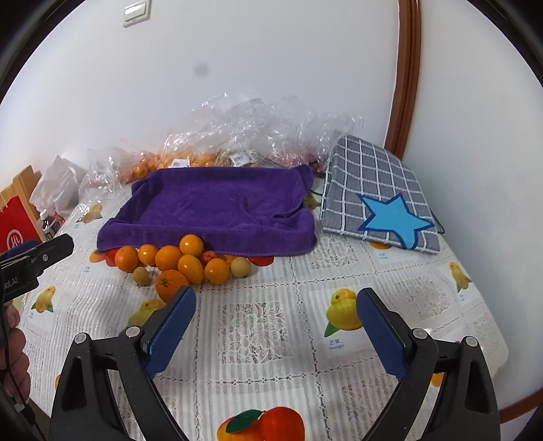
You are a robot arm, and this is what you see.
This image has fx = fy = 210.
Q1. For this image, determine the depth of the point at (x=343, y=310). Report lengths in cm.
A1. Around 23.4 cm.

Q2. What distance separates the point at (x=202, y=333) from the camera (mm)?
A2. Around 203 mm.

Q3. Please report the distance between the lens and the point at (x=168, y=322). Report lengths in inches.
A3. Around 3.0 in.

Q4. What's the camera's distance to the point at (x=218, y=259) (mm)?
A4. Around 255 mm.

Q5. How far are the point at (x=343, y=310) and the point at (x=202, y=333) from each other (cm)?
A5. Around 16.8 cm.

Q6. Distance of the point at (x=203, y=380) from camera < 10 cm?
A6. Nope.

